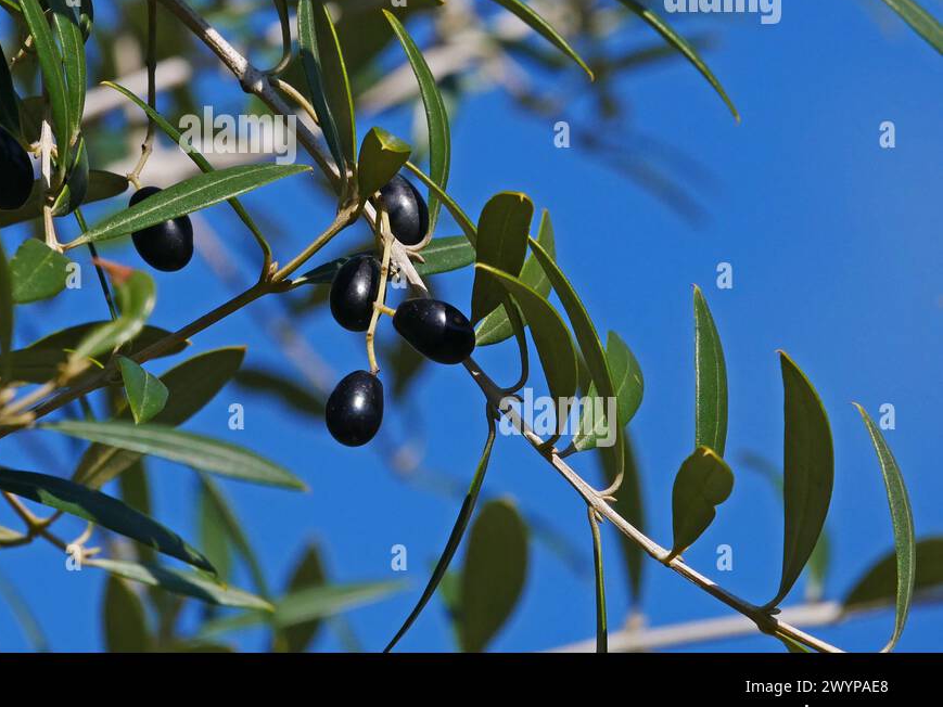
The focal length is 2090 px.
Operator: What does the black olive at (435, 330) measure across (centimeters)?
Robot: 1.1
Operator: In the real world, how wide is the ripe black olive at (163, 239) (centimeters)?
Robot: 1.3
Operator: What's the minimum gripper opening that fits around the olive fruit cluster at (408, 319) (centimeters)?
Robot: 2.8
Operator: What length does the black olive at (435, 330) have (centimeters)?
Robot: 1.7
